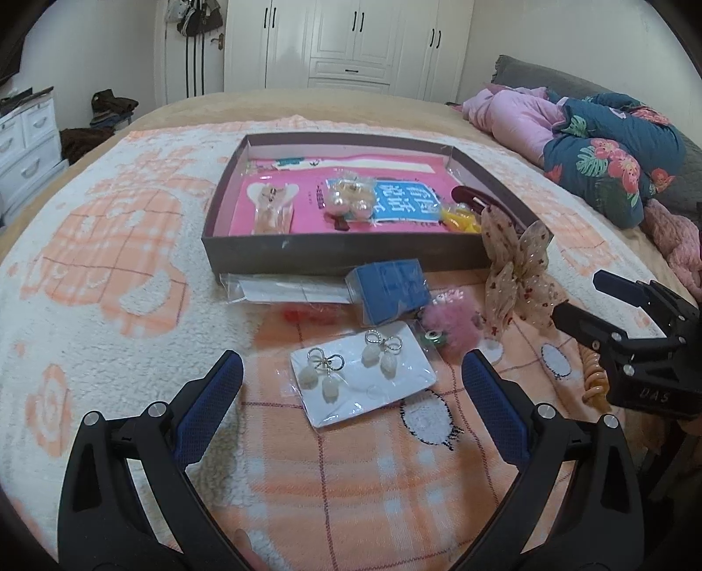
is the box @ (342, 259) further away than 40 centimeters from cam no
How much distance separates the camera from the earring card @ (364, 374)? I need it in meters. The camera is 0.121 meters from the earring card @ (364, 374).
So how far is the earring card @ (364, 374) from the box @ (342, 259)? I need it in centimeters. The distance is about 7.9 centimeters.
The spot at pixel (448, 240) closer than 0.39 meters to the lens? yes
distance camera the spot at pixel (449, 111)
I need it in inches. Depth: 49.3 inches.
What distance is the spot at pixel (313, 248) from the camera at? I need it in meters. Depth: 0.163 meters.
